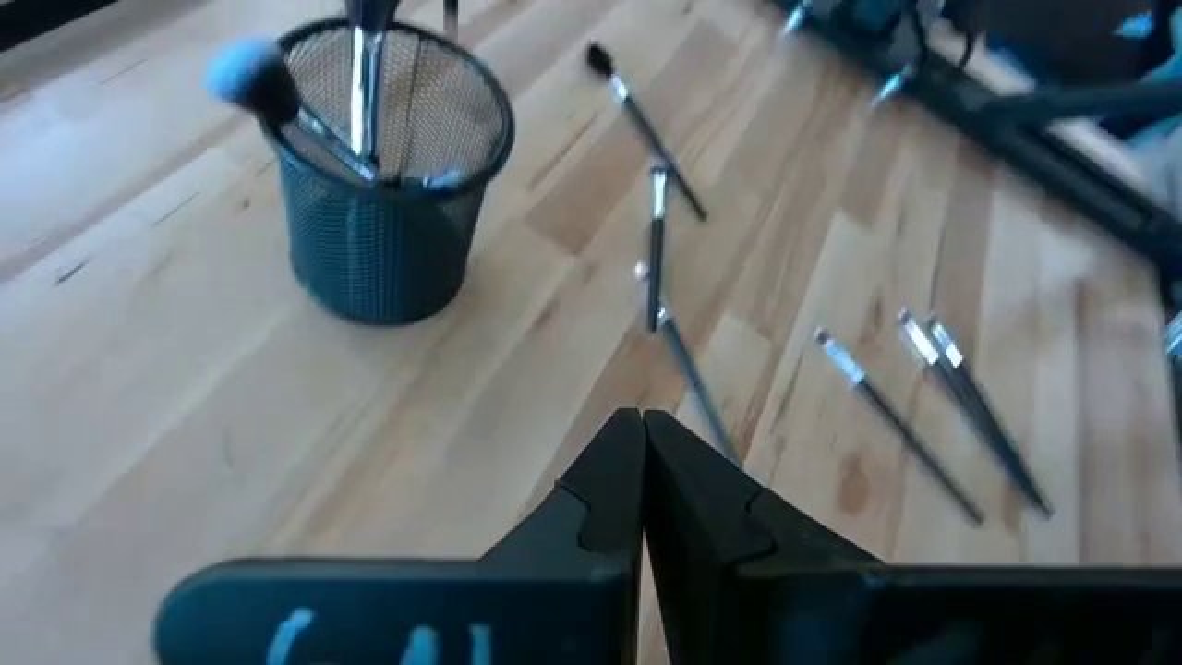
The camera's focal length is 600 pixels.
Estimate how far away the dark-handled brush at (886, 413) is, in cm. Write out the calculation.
Actual size ≈ 14.3 cm
Opposite edges: (818, 330), (978, 523)
Size in pixels = √((978 - 818)² + (523 - 330)²) = 251 px
Depth = focal length × actual size / size in pixels = 600 × 14.3 / 251 = 34.2 cm
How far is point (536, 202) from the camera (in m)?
0.341
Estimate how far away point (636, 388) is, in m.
0.308
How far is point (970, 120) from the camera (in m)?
0.540
